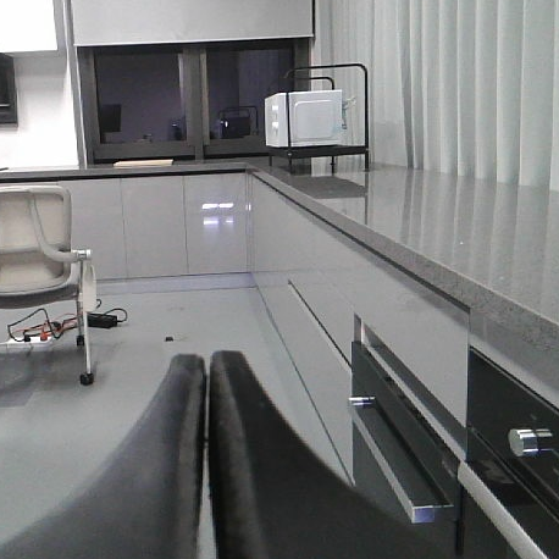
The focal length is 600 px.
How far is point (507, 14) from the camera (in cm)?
185.4
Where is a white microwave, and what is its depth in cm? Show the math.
Location: (308, 114)
Endpoints: (265, 120), (343, 116)
Span in the image = √((343 − 265)² + (120 − 116)²) = 78 px
Real span ≈ 36.8 cm
Distance = focal length × real span ÷ span in the image = 600 × 36.8 ÷ 78 = 283.1 cm
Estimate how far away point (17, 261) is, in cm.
247.4
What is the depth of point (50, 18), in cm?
387.5
